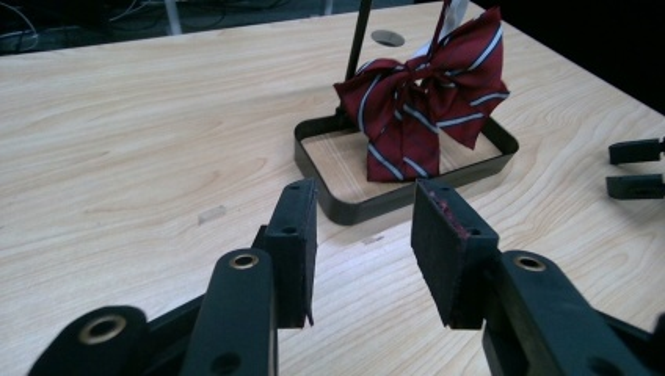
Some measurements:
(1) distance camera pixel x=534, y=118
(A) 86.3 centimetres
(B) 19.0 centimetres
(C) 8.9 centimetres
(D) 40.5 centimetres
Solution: (D)
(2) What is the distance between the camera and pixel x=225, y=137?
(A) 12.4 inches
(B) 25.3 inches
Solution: (A)
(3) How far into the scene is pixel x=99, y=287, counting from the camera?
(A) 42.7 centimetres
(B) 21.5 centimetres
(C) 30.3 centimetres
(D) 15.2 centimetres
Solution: (B)
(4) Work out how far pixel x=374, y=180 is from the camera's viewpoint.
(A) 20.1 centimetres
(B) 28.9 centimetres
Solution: (B)
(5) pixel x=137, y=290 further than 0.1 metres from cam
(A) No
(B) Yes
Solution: (B)
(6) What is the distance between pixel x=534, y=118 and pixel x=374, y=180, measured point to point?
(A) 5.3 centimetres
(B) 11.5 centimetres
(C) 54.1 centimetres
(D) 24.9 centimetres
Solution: (D)
